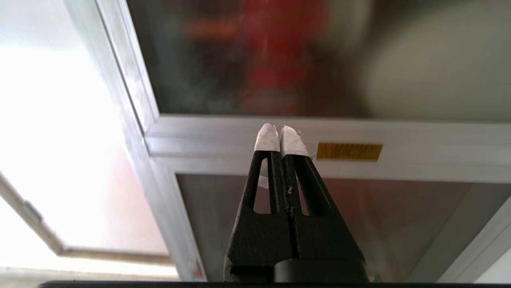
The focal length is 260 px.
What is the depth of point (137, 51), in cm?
32.0
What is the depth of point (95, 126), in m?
0.67
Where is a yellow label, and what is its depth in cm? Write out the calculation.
Position in the image: (339, 151)
Opposite edges: (317, 150), (379, 152)
Span in the image = √((379 - 317)² + (152 - 150)²) = 62 px
True span ≈ 9.0 cm
Depth = focal length × true span / span in the image = 260 × 9.0 / 62 = 37.7 cm
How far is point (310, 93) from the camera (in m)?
0.34
